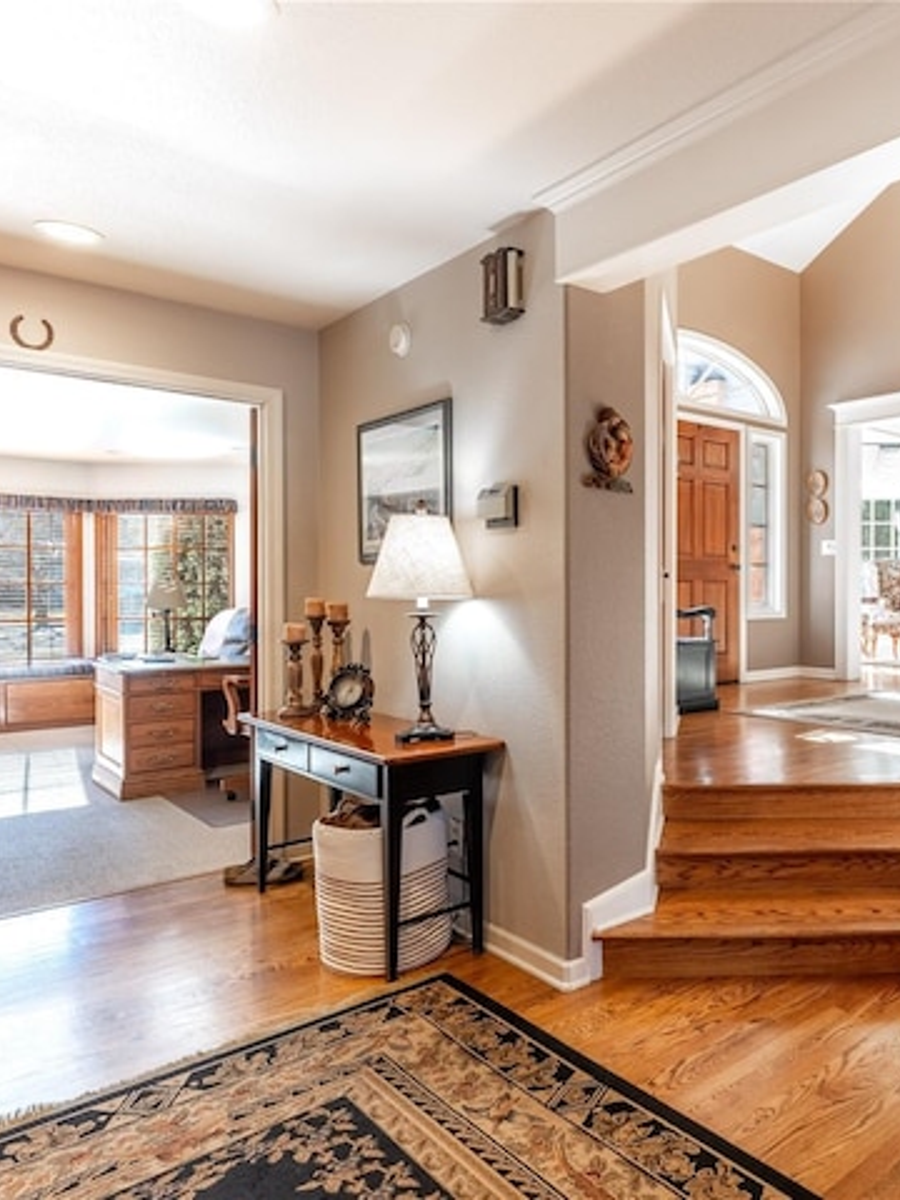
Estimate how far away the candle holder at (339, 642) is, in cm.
355.7
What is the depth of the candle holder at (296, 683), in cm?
346.9
